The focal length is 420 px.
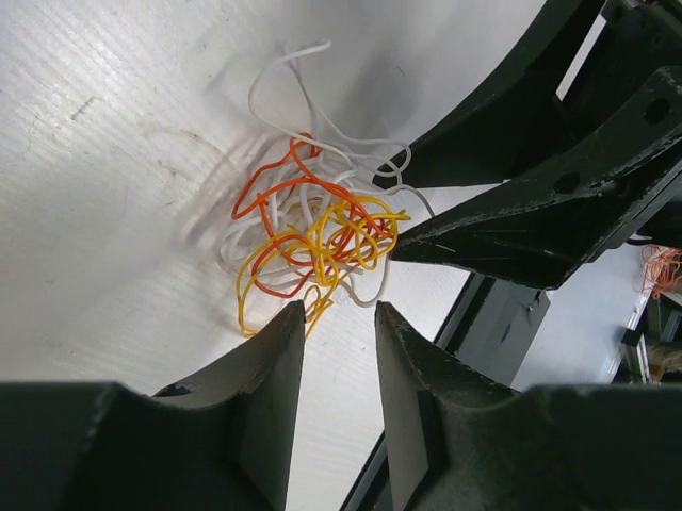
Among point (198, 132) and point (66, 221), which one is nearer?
point (66, 221)

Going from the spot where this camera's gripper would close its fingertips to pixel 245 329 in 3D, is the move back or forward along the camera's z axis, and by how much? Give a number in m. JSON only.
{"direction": "forward", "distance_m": 0.053}

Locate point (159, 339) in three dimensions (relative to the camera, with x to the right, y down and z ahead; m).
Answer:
(-0.078, 0.033, 0.176)

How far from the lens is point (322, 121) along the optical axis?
0.675 ft

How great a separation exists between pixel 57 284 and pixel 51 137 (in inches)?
1.98

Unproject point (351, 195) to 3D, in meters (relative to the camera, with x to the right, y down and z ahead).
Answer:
(0.003, -0.028, 0.177)

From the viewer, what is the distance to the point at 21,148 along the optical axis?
0.131m

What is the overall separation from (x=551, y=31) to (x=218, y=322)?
0.189 m

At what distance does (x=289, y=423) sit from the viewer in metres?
0.110

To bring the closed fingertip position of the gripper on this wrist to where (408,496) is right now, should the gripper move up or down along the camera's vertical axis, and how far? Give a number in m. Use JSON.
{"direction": "down", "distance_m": 0.028}

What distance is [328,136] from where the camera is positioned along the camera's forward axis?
0.691ft

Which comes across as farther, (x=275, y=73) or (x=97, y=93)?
(x=275, y=73)

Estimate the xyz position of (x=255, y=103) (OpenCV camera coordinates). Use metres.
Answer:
(-0.038, -0.068, 0.180)

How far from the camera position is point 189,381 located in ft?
0.261

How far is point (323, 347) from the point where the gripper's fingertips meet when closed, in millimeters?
102

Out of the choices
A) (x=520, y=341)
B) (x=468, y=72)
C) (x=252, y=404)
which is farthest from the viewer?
(x=520, y=341)

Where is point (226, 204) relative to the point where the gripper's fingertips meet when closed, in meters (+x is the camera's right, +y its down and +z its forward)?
(-0.050, -0.042, 0.033)

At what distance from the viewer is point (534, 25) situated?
0.175 metres

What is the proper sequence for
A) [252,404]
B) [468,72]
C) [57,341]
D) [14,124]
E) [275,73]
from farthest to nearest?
1. [468,72]
2. [275,73]
3. [57,341]
4. [14,124]
5. [252,404]

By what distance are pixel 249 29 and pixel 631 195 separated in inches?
6.30

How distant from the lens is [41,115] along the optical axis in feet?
0.432

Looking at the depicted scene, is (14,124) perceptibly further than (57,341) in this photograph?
No

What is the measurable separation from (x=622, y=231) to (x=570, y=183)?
42mm

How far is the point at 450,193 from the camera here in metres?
0.293

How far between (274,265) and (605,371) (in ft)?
2.449

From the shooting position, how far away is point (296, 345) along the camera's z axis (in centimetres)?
12.7

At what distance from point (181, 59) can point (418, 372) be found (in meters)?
0.143
